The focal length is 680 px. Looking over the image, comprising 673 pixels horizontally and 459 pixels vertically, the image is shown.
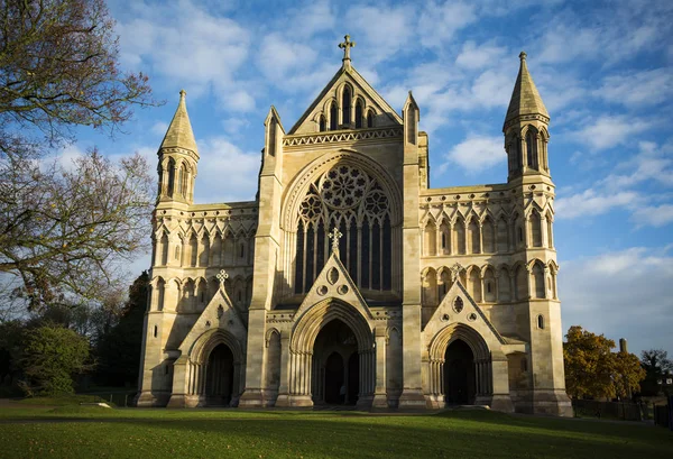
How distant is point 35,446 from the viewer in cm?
1440

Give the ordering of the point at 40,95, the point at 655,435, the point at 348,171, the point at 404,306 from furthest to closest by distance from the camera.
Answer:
the point at 348,171
the point at 404,306
the point at 655,435
the point at 40,95

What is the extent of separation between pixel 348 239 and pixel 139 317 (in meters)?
32.7

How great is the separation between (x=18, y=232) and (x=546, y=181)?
28819mm

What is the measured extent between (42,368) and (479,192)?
31198 mm

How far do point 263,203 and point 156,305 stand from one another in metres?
8.56

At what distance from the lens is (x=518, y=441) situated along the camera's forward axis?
57.9ft

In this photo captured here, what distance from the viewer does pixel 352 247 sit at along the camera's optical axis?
3806 cm

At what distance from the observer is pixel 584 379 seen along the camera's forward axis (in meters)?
50.5

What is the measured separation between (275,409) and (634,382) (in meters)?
35.1

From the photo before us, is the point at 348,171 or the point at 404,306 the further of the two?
the point at 348,171

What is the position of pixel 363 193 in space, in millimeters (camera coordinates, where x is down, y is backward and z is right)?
(-2048, -38562, 1568)

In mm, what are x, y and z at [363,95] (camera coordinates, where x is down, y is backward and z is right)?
(-8007, -40531, 1648)

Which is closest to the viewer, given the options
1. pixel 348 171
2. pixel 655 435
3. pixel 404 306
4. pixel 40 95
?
pixel 40 95

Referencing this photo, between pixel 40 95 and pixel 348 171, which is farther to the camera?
pixel 348 171

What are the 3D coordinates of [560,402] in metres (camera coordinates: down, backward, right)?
(8.24, -32.25, 10.68)

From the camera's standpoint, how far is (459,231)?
36.7m

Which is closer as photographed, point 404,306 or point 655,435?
point 655,435

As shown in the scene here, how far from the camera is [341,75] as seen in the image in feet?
137

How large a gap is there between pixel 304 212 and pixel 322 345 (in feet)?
25.5

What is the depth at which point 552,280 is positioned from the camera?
34375mm

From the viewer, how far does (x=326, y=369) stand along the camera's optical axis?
37.2 metres

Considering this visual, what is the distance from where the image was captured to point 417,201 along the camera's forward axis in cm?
3522
